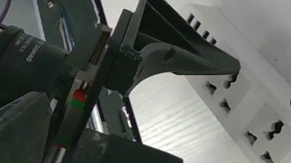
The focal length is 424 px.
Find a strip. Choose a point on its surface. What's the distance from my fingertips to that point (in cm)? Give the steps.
Where the fingertips would meet: pixel (167, 99), depth ≈ 15.0 cm
Strip: pixel (244, 110), depth ≈ 29.7 cm
Forward = object depth - fingertip depth = 29.7 - 15.0 = 14.7 cm
Right of the fingertips ≈ 5.3 cm
Down from the fingertips ≈ 2.5 cm
Distance = √(forward² + right² + down²) = √(14.7² + 5.3² + 2.5²) = 15.8 cm
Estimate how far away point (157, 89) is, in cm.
40.8
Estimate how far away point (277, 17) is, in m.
0.316
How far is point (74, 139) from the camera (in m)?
0.195
